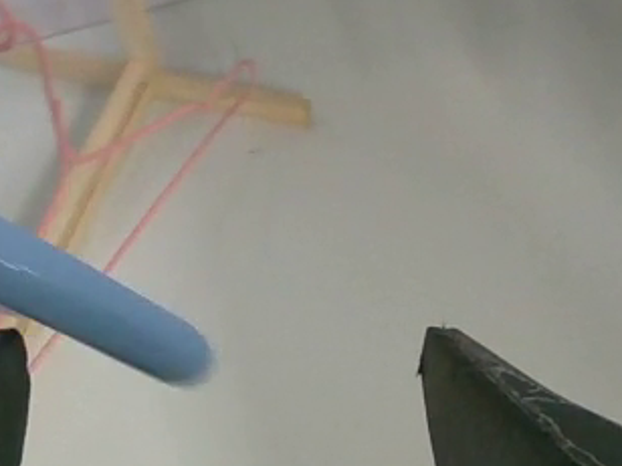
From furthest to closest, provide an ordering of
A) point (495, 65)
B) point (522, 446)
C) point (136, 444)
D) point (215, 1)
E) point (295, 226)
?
point (215, 1) > point (495, 65) > point (295, 226) > point (136, 444) > point (522, 446)

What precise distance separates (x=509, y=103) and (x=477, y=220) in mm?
110

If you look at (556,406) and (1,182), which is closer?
(556,406)

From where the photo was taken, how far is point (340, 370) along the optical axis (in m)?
0.573

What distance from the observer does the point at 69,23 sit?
73.3 centimetres

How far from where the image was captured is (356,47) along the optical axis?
28.23 inches

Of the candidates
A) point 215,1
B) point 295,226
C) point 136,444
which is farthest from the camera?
point 215,1

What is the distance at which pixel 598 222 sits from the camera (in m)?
0.622

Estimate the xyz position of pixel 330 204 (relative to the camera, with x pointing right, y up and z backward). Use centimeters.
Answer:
(1.2, 2.1, -64.0)

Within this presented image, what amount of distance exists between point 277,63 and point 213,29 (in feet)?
0.228

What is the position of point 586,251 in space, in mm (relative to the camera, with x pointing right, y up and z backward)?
(187, -13, -612)

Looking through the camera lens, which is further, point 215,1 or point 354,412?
point 215,1

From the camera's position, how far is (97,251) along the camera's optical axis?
0.626m

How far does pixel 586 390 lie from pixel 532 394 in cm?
47.8

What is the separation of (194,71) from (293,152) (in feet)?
0.387

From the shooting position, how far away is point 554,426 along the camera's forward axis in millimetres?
100

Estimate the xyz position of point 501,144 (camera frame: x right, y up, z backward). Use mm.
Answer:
(140, 66, -661)

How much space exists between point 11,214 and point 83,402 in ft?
0.551

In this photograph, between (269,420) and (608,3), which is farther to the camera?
(608,3)

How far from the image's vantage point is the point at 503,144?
0.661 m

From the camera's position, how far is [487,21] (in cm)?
72.5

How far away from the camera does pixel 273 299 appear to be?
1.976 ft

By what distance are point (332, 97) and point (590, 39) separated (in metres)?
0.211
